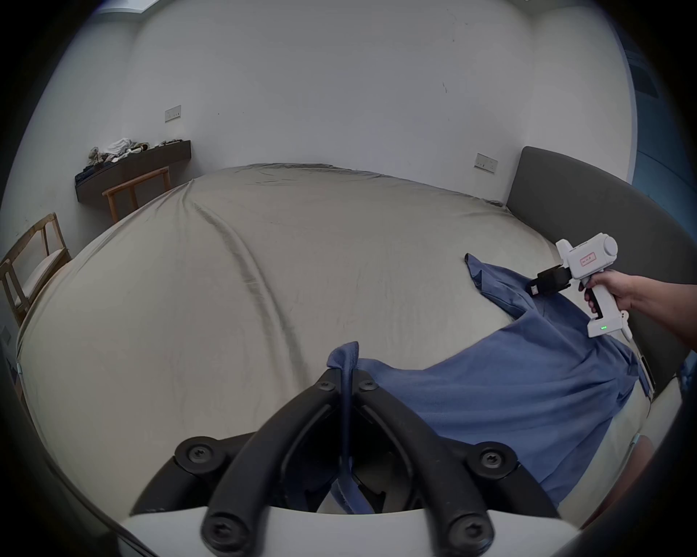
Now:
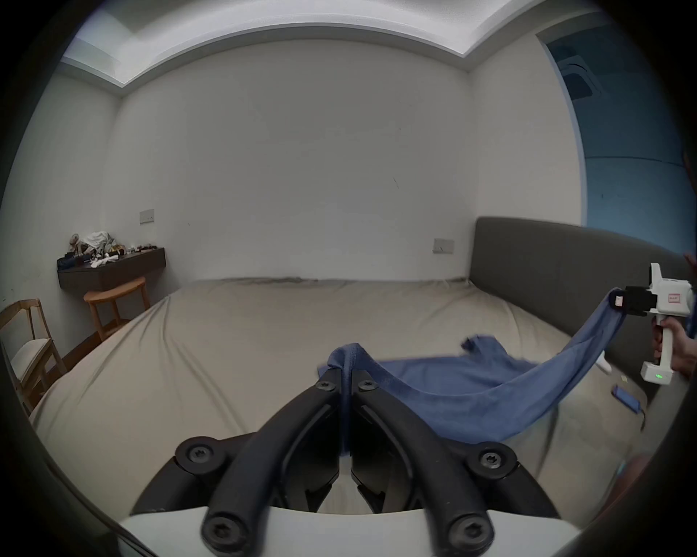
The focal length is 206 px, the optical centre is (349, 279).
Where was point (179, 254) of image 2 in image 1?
[206, 143]
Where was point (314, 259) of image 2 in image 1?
[349, 149]
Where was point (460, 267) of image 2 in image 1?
[500, 189]
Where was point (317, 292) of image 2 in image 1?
[350, 177]
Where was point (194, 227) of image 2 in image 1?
[224, 116]
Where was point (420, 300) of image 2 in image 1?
[457, 202]
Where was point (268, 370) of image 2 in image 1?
[293, 216]
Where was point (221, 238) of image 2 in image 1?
[253, 125]
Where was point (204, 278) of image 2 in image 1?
[230, 166]
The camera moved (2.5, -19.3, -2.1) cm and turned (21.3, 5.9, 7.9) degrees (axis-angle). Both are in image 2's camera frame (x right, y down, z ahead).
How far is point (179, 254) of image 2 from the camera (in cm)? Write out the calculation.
In image 1: (206, 143)
Lens distortion: too large to triangulate
Depth by eye ≈ 112.0 cm
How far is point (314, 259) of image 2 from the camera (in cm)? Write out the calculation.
In image 1: (349, 149)
Lens distortion: too large to triangulate
Depth by eye ≈ 126.5 cm
